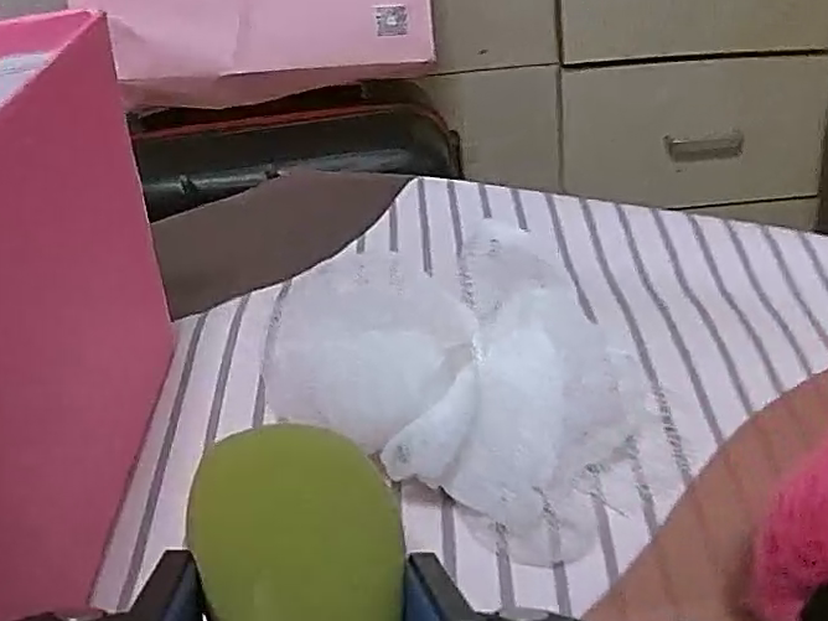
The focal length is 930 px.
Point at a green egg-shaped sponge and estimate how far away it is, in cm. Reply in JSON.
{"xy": [291, 519], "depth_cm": 15.2}
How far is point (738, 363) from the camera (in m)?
0.254
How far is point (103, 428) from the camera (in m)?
0.231
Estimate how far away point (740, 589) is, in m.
0.189
